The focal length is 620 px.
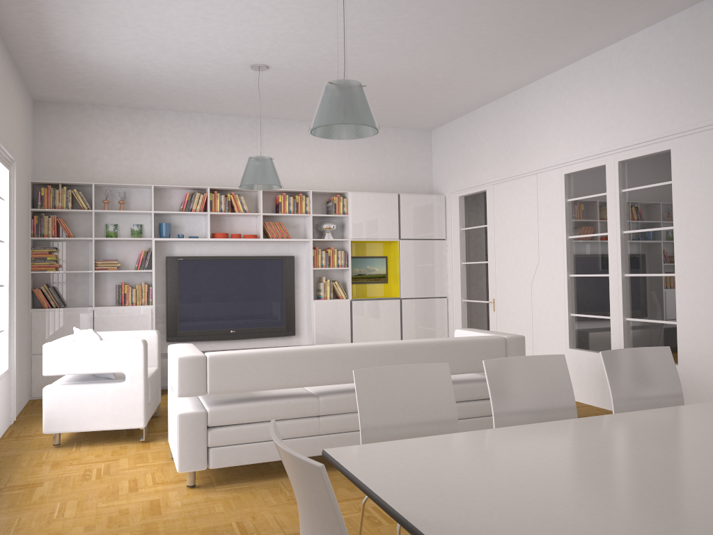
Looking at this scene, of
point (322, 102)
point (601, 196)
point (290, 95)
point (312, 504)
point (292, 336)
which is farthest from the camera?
point (292, 336)

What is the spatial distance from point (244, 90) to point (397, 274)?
10.7 feet

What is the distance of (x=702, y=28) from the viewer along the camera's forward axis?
16.3 feet

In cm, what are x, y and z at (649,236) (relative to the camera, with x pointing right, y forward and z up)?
(263, 554, 16)

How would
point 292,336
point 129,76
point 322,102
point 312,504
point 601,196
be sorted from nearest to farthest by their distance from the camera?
point 312,504 < point 322,102 < point 601,196 < point 129,76 < point 292,336

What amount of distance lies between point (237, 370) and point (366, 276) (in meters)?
4.87

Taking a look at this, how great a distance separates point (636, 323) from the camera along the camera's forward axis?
5.70m

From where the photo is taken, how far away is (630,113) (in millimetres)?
5689

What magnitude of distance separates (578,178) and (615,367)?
361cm

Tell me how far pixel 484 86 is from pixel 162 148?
161 inches

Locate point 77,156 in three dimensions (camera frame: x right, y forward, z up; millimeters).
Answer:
(-3419, 7568, 1203)

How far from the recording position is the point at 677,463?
1975mm

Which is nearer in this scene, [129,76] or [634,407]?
[634,407]

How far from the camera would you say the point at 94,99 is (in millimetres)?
7428

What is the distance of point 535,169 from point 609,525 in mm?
5841

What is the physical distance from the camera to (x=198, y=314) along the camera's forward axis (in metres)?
7.84

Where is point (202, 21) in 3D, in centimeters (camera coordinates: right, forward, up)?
(-130, 520, 197)

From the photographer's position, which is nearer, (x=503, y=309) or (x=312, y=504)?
(x=312, y=504)

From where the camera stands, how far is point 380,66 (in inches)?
252

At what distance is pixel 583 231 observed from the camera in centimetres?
633

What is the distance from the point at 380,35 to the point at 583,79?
220 cm

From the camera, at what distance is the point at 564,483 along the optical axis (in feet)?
5.93

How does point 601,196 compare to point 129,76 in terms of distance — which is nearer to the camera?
point 601,196
